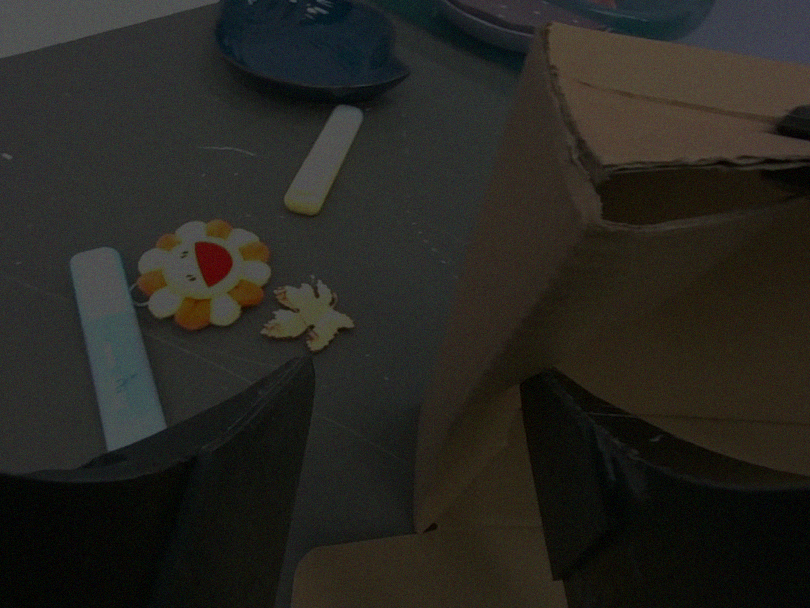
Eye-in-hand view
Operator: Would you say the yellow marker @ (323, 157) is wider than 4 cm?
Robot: No.
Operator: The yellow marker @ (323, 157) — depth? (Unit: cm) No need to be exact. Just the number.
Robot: 34
